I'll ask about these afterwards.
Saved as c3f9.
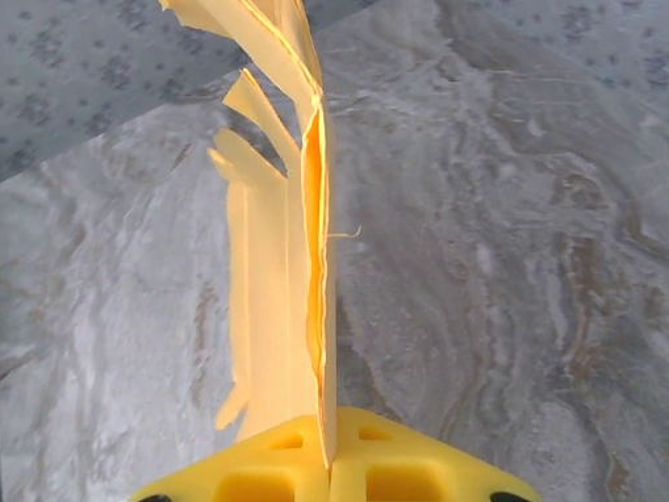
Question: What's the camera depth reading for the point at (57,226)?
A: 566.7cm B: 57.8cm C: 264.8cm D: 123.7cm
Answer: B

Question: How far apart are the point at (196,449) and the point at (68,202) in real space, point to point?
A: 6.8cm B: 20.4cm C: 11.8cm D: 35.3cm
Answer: D

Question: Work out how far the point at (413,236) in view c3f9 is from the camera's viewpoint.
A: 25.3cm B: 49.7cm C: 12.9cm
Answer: B

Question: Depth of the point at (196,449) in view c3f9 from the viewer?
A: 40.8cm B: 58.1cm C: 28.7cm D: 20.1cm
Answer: A

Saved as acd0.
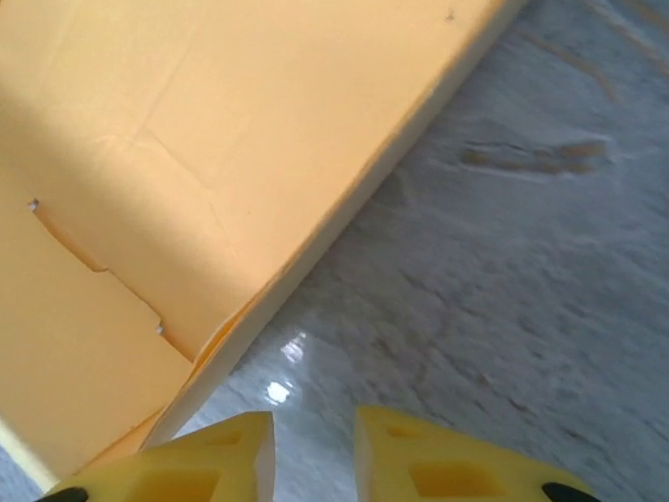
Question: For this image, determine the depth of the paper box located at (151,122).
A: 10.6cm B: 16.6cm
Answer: A

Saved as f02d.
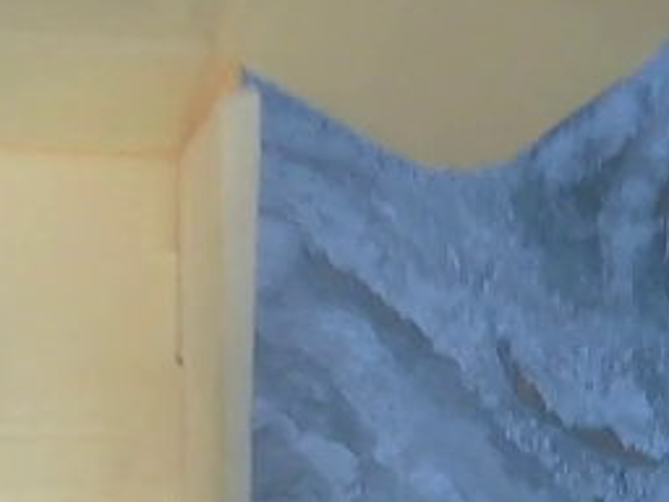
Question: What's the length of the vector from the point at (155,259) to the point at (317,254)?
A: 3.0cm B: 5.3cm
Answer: A

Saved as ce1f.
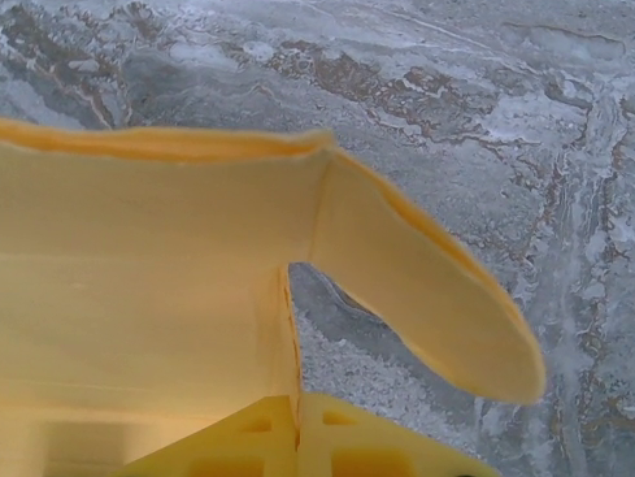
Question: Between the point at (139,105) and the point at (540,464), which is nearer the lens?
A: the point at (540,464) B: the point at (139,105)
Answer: A

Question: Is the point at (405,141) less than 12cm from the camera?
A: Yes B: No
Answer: B

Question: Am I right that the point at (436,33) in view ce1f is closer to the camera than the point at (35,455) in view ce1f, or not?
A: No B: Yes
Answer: A

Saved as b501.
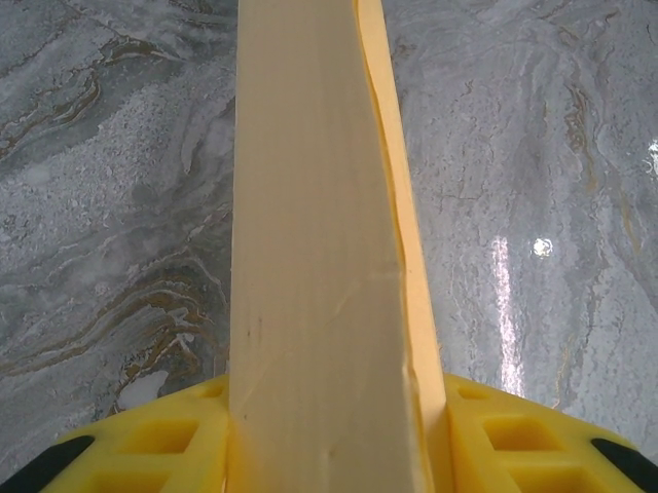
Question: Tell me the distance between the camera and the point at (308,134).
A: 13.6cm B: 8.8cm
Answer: B

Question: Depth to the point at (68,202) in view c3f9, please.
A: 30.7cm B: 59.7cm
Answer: B

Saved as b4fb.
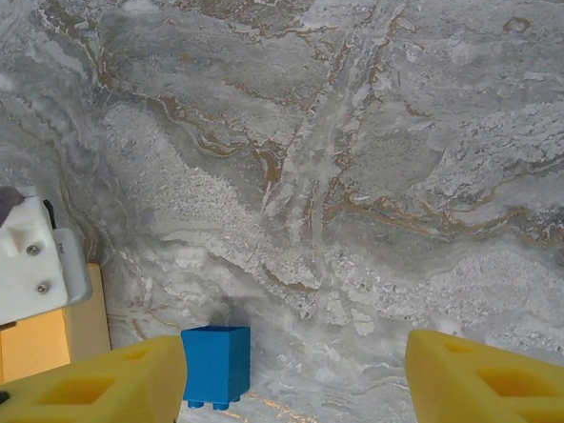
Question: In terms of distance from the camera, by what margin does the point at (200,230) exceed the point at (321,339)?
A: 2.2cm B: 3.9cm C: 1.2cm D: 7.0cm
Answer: B

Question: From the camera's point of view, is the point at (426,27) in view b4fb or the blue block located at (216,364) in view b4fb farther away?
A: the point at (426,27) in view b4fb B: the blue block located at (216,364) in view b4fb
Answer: A

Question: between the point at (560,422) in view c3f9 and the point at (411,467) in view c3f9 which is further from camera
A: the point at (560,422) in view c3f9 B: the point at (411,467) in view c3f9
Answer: A

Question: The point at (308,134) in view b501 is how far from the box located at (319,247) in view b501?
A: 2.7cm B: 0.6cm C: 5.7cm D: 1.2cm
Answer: A

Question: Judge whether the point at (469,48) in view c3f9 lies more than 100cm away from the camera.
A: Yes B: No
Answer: B

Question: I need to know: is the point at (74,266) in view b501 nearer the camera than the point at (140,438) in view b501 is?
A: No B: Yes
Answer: A

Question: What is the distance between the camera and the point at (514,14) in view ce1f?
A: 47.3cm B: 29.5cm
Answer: B

